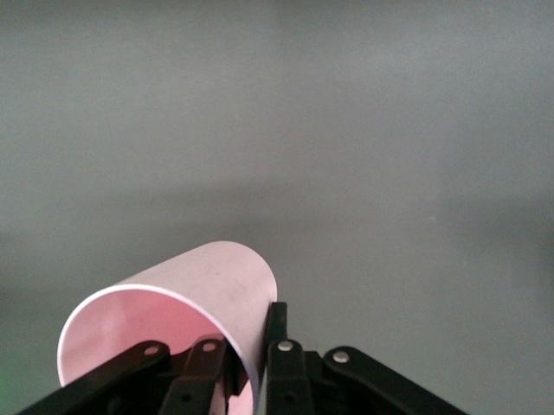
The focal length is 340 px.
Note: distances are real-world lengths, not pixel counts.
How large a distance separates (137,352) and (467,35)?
0.466m

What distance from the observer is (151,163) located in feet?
1.623

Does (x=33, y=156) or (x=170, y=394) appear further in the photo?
(x=33, y=156)

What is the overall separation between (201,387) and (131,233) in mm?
498

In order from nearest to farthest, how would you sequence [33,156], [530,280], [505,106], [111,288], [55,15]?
1. [111,288]
2. [505,106]
3. [55,15]
4. [530,280]
5. [33,156]

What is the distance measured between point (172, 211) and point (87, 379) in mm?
432

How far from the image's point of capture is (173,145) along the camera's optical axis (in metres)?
0.481

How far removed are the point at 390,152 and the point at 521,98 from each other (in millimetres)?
165

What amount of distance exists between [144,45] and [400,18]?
0.328m

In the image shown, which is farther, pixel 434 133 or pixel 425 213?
pixel 425 213

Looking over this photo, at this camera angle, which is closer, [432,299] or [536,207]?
[536,207]

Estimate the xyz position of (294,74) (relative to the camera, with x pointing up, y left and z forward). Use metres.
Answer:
(0.173, -0.020, 0.431)

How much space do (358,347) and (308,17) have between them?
49.5cm

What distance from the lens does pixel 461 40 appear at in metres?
0.396

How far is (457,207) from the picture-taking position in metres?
0.460

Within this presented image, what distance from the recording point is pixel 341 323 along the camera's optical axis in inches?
21.32

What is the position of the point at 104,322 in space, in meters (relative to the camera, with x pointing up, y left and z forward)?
(-0.051, 0.078, 0.147)

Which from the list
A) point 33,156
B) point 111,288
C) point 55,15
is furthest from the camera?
point 33,156

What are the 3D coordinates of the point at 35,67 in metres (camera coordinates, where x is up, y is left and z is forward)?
(0.200, 0.346, 0.471)

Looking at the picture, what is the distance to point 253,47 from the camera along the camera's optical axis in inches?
16.80

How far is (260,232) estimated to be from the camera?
508 mm

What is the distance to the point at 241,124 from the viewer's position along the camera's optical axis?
460mm

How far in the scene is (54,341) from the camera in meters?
0.635
